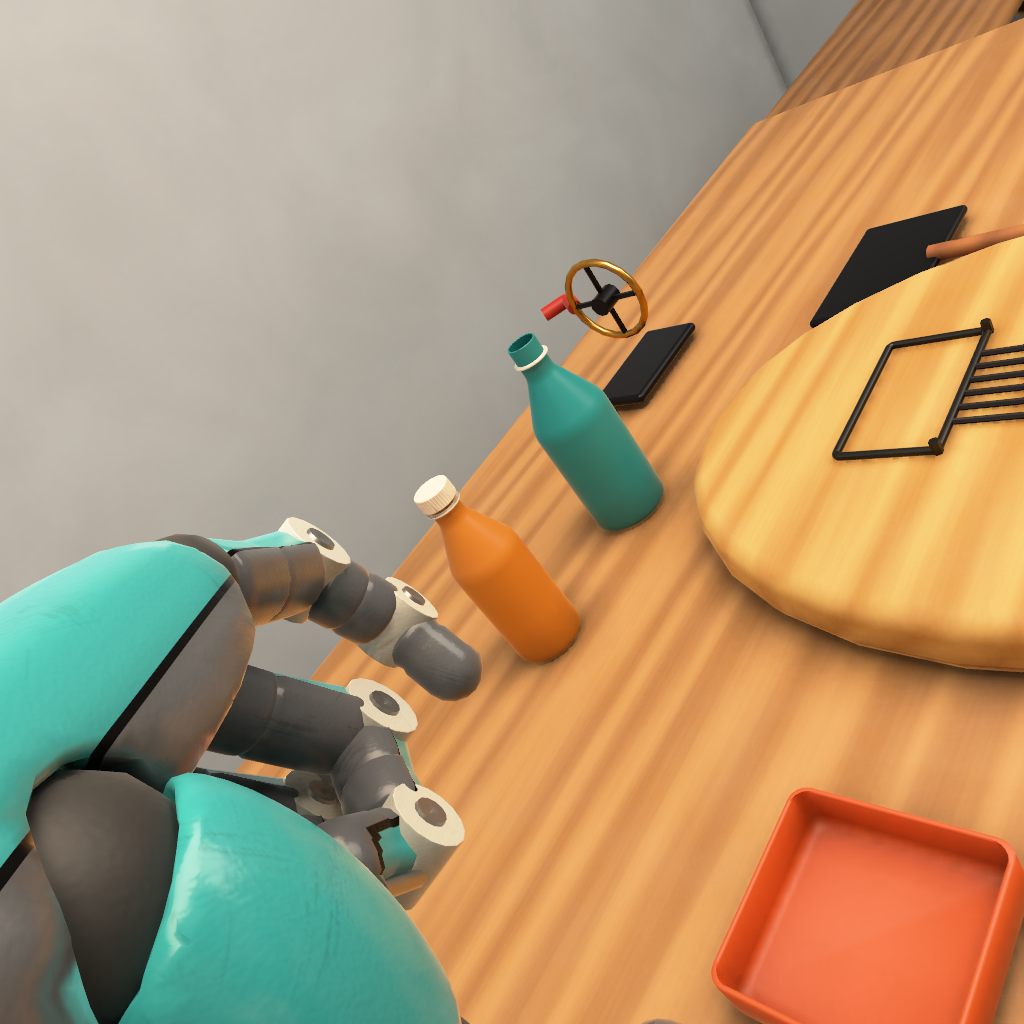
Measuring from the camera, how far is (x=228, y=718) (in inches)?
3.81

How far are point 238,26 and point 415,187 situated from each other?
0.377 m

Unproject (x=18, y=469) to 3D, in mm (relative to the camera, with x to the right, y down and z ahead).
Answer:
(-665, -57, 1181)

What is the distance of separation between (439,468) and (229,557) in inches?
60.93

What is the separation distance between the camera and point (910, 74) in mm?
1182

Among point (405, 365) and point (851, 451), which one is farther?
point (405, 365)

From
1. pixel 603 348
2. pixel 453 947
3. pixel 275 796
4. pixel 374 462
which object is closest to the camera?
pixel 275 796

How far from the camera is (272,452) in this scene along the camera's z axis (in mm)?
1417

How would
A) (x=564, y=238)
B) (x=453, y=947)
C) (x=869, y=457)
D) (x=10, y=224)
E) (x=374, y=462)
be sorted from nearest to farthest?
(x=453, y=947) → (x=869, y=457) → (x=10, y=224) → (x=374, y=462) → (x=564, y=238)

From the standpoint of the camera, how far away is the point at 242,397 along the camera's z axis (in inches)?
54.50

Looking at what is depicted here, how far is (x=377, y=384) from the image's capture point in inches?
60.83

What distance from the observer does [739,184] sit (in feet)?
4.080

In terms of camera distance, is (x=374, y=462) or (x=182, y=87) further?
(x=374, y=462)

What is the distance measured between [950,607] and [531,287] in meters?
1.420

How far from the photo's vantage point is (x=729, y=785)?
52.1cm

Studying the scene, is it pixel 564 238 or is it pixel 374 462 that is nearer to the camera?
pixel 374 462

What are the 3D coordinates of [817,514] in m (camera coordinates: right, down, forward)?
(0.203, 0.002, 0.581)

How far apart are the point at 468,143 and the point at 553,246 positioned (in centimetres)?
27.0

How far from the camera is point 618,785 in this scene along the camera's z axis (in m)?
0.568

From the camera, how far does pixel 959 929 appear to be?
393 millimetres

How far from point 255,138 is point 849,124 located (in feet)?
2.932

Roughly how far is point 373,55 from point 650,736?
1.390m

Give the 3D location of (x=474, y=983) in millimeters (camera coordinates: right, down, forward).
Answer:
(-22, 280, 520)
